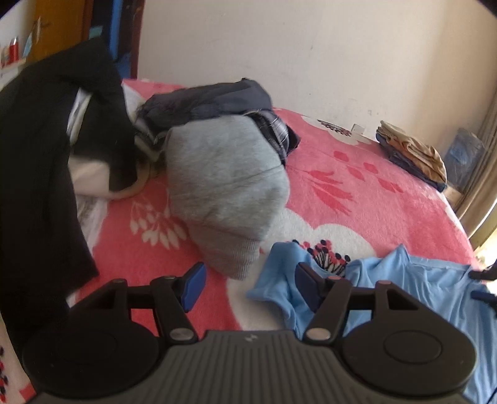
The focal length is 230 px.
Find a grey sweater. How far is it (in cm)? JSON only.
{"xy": [230, 185], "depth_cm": 22.7}
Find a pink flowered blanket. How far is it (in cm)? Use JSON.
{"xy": [351, 199], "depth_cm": 40.5}
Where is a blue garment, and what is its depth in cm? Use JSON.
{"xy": [396, 157], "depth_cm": 58.6}
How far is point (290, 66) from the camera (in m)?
1.218
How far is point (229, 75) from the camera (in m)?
1.344
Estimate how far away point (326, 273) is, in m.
0.266
